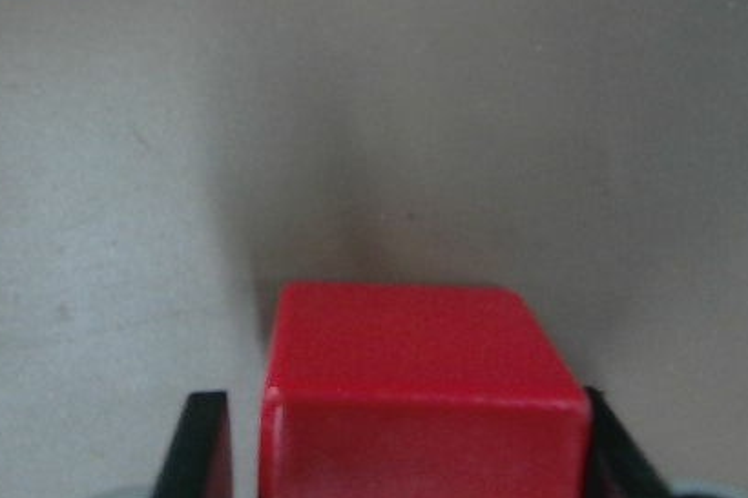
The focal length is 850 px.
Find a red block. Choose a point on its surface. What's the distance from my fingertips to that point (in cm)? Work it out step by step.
Where the fingertips would meet: pixel (389, 431), depth ~ 16.0 cm
Red block: pixel (425, 416), depth ~ 12.3 cm
Ahead = object depth - fingertip depth = 12.3 - 16.0 = -3.7 cm
Right of the fingertips ~ 0.3 cm
Down from the fingertips ~ -1.5 cm
Total distance = sqrt(ahead**2 + right**2 + down**2) = sqrt((-3.7)**2 + 0.3**2 + (-1.5)**2) = 4.0 cm
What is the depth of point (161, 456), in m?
0.18
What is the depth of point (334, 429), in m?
0.12
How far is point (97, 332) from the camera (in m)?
0.17
